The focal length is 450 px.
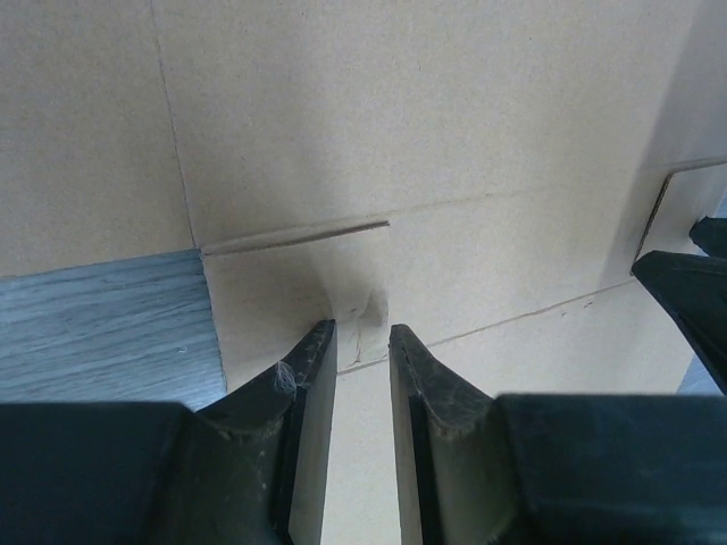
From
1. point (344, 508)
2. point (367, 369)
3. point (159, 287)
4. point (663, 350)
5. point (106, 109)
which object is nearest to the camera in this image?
point (106, 109)

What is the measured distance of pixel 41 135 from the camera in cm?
9.3

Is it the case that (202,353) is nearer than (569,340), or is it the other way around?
(202,353)

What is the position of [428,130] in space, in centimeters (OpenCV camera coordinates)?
(1.9, -4.3, 13.3)

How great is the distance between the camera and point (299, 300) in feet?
0.463

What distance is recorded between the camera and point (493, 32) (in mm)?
127

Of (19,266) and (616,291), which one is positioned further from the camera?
(616,291)

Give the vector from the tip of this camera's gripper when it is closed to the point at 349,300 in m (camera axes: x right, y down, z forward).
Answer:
(-0.003, -0.008, 0.000)

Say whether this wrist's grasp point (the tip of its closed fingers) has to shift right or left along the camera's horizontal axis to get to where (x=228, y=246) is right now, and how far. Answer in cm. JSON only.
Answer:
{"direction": "left", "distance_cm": 3.5}

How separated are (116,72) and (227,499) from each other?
0.088m

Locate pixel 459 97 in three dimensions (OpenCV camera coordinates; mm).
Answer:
(29, -53, 133)

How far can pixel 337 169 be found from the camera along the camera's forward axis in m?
0.126

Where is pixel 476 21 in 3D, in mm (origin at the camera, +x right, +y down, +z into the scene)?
(31, -71, 124)

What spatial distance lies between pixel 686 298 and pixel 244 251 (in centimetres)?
17.7

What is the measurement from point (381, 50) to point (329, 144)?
28 millimetres

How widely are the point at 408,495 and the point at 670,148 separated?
0.611 feet

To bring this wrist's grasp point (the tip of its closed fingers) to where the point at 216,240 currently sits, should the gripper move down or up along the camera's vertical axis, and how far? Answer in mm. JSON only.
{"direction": "up", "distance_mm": 26}

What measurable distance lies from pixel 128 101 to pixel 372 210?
7.0cm

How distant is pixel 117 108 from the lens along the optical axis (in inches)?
3.79

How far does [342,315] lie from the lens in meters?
0.152

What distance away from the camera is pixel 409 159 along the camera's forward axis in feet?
0.441

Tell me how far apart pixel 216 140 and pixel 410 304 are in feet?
0.290

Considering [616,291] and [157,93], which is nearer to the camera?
[157,93]

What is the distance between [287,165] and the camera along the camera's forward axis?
119 millimetres

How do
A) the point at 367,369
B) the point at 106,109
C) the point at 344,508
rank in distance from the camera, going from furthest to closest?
the point at 344,508
the point at 367,369
the point at 106,109

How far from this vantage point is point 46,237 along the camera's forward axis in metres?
0.102

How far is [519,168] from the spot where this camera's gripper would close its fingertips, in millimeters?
79
